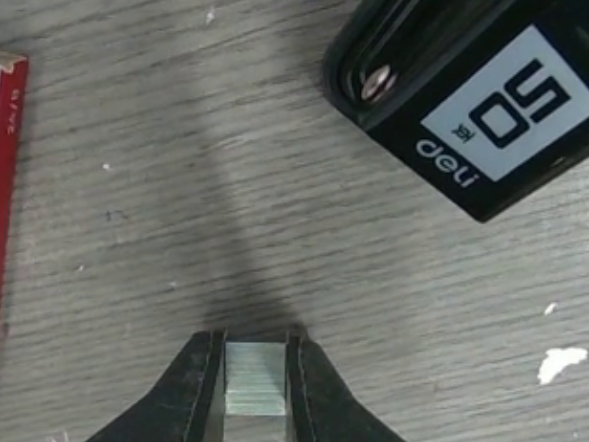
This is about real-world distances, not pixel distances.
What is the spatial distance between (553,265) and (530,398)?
3.0 cm

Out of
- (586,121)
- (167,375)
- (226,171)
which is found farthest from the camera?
(226,171)

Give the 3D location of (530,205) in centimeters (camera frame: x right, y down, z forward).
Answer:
(4.4, -0.3, 14.1)

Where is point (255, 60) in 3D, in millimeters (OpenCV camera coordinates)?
(-7, -28, 131)

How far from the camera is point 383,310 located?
148mm

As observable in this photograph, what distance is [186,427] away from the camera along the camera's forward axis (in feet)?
0.308

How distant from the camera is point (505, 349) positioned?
15.1 centimetres

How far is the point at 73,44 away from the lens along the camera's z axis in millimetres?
130

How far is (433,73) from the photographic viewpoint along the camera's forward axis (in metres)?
0.094

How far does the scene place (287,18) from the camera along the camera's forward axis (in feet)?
0.424

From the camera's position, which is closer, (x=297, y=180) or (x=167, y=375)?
(x=167, y=375)

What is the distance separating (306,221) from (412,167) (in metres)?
0.040

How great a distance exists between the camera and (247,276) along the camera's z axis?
0.476 feet

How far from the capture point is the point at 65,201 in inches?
5.49

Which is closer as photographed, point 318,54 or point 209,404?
point 209,404

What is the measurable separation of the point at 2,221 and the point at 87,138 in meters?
0.022

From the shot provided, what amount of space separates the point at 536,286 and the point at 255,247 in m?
0.055

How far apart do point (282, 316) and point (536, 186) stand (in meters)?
0.063

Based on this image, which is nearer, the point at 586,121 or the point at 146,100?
the point at 586,121

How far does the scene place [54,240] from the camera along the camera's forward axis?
0.465ft

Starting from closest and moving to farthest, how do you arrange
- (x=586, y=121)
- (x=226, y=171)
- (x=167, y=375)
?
(x=586, y=121) → (x=167, y=375) → (x=226, y=171)

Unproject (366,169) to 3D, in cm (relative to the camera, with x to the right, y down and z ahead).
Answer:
(1.3, -0.9, 13.8)
